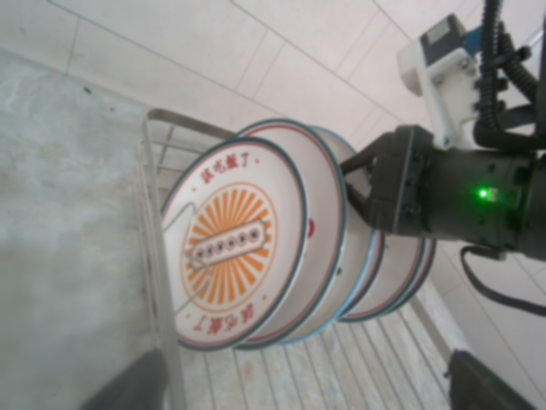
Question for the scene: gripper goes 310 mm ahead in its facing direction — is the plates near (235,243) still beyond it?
Nope
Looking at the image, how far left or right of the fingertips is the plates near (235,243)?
Left 61 mm
